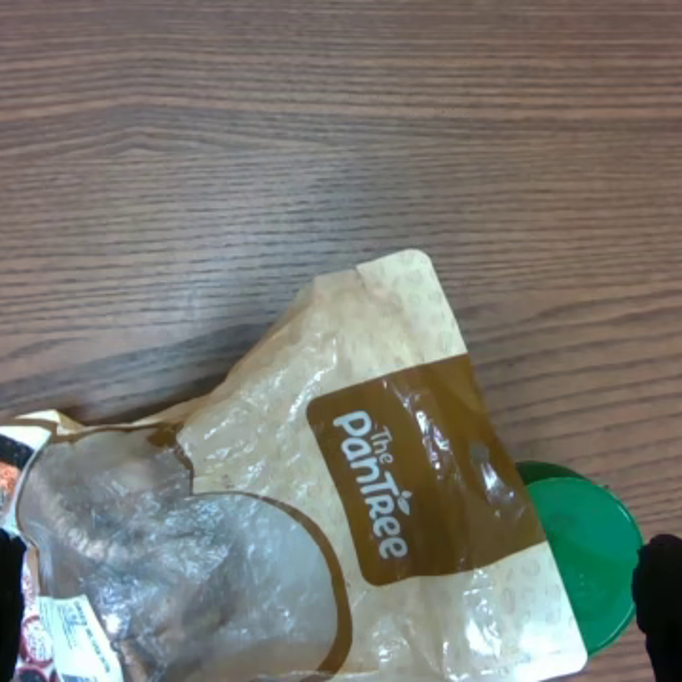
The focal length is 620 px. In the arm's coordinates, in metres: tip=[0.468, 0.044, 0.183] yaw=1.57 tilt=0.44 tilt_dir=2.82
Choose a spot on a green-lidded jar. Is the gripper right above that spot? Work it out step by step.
Green-lidded jar: at (590, 527)
Spot straight below the gripper: (292, 434)
Gap right in the image ≈ 0.101 m
Gap up in the image ≈ -0.031 m
Image right, in the arm's axes = (cos(yaw), sin(yaw)) = (cos(1.57), sin(1.57)) = (0.001, 1.000)
Image up, in the arm's axes = (-sin(yaw), cos(yaw)) = (-1.000, 0.001)
Move = gap right × image right + gap up × image up = 0.101 × (0.001, 1.000) + (-0.031) × (-1.000, 0.001) = (0.031, 0.101) m
Goal = tip + move = (0.468, 0.044) + (0.031, 0.101) = (0.499, 0.145) m
Length of the move = √(0.031² + 0.101²) = 0.106 m
Lined up (within 0.02 m)? 0.106 ≥ 0.02, so no
